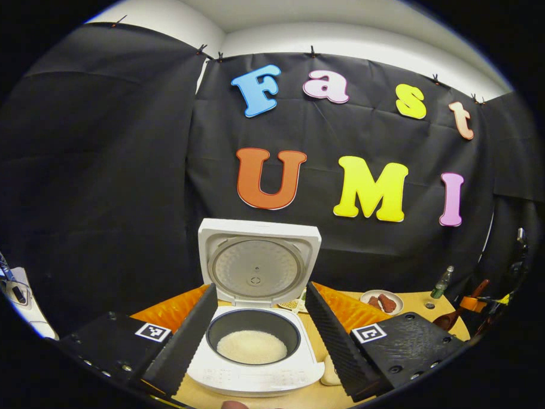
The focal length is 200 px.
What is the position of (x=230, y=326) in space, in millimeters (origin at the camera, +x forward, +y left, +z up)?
(358, 98, -328)

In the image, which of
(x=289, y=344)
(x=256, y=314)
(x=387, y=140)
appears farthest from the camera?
(x=387, y=140)

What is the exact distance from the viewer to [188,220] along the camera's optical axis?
886 mm

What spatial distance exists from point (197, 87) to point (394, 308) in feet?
4.886

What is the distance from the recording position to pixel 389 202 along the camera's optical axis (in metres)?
0.731

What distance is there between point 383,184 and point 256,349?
821 mm

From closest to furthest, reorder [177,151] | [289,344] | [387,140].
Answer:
[289,344], [387,140], [177,151]

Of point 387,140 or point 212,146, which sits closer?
point 387,140

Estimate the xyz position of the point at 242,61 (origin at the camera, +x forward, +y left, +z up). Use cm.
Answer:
(78.4, 16.5, 91.7)

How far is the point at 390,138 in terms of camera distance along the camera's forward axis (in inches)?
27.46

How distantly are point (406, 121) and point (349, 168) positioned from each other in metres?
0.416

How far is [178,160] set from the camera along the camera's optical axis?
2.619ft

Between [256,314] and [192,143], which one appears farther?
[192,143]

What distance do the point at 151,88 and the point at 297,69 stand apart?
2.354ft

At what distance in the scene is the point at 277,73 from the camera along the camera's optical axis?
76.3 centimetres

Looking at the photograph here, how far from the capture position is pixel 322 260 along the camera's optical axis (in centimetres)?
81.3

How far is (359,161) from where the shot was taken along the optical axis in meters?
0.750

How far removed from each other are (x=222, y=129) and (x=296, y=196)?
1.692 ft

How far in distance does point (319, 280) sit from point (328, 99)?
97.2 centimetres

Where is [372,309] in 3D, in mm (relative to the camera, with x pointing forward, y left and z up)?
(89, -62, -74)

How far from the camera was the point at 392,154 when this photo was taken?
2.319 ft

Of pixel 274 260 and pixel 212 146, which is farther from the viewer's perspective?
pixel 212 146

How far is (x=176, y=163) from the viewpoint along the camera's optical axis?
2.594ft
